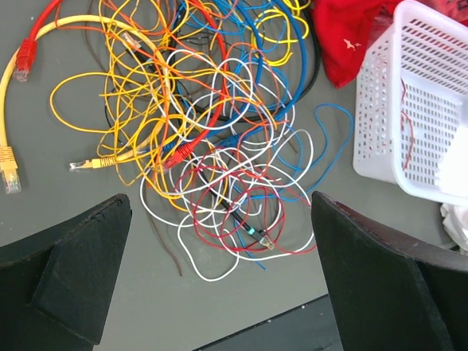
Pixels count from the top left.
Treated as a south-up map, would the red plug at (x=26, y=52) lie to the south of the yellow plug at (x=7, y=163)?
Yes

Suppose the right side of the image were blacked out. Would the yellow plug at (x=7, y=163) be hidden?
No

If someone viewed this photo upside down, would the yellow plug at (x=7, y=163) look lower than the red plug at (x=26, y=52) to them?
No

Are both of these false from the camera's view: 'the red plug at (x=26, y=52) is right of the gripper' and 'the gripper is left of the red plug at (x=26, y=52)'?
Yes

